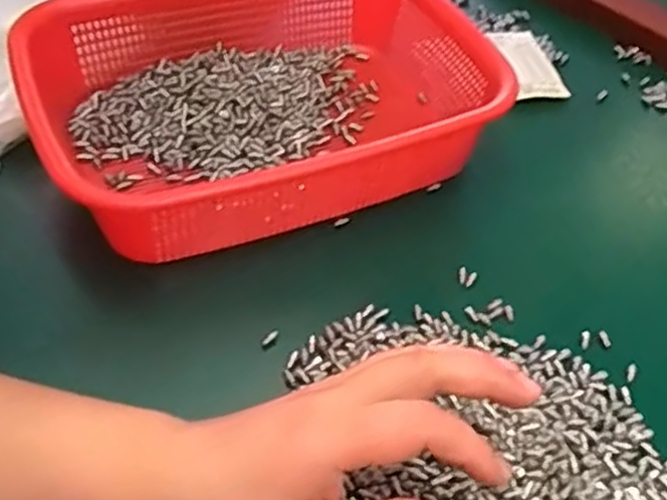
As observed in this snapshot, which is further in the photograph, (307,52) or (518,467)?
(307,52)

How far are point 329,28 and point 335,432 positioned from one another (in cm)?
38.8

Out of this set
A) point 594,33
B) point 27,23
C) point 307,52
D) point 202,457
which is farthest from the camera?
point 594,33

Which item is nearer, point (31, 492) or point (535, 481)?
point (31, 492)

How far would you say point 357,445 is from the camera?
266mm

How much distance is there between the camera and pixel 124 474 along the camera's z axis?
28.0 cm

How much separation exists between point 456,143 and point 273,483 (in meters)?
0.25

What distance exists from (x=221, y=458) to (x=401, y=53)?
385 mm

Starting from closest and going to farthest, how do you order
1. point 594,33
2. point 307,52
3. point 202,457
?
point 202,457
point 307,52
point 594,33

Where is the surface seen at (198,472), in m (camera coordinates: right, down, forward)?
(-0.050, 0.083, 0.274)

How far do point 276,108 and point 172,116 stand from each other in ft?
0.24

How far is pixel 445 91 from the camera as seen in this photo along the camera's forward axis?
544 millimetres

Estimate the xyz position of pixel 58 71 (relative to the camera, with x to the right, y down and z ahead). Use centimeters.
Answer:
(-18.0, -11.8, 48.3)

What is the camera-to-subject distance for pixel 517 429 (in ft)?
1.17

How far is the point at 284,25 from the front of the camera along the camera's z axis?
55.8 cm

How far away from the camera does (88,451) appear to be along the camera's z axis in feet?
0.95

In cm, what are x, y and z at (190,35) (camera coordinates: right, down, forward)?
(-10.4, -15.8, 53.2)

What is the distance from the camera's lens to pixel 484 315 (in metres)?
0.41

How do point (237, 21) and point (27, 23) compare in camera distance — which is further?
point (237, 21)

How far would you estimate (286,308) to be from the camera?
57.1 cm

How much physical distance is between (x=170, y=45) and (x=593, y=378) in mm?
369

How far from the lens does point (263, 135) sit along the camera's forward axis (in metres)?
0.50

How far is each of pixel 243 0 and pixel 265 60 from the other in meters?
0.05
